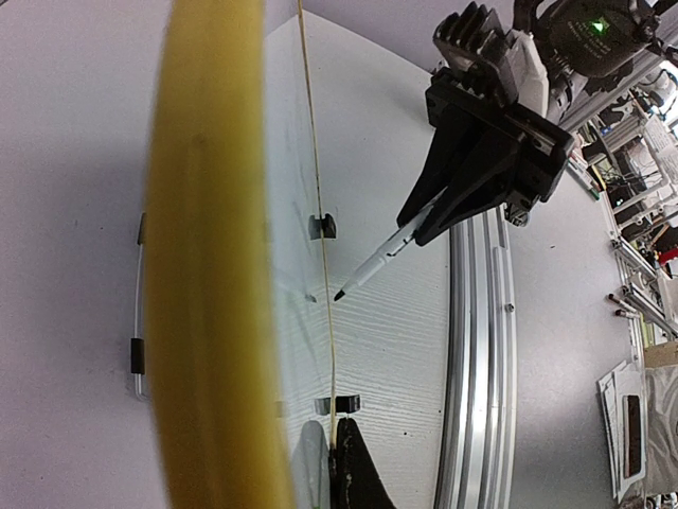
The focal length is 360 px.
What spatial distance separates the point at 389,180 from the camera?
16.49 inches

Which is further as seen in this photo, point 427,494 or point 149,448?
point 427,494

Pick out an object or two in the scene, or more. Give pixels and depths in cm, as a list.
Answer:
- marker (376,260): 20.6 cm

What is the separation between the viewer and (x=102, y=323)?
23.3 cm

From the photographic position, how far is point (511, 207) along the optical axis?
0.756 feet

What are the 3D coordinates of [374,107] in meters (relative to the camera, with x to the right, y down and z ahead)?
(0.061, -0.193, 0.469)

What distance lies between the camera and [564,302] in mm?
472

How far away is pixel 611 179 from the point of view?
2368 mm

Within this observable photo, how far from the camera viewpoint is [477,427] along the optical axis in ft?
1.041

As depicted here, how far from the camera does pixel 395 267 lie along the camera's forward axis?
369 mm

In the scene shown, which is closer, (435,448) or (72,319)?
(72,319)

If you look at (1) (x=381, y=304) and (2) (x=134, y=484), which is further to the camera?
(1) (x=381, y=304)

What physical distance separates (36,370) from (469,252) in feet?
1.493

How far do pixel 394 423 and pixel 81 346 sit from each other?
0.271 metres

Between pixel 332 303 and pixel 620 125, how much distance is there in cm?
215.5

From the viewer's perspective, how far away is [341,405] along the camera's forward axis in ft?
0.908

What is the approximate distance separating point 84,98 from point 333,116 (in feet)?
0.962

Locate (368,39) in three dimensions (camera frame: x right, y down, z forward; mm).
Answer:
(69, -379, 581)
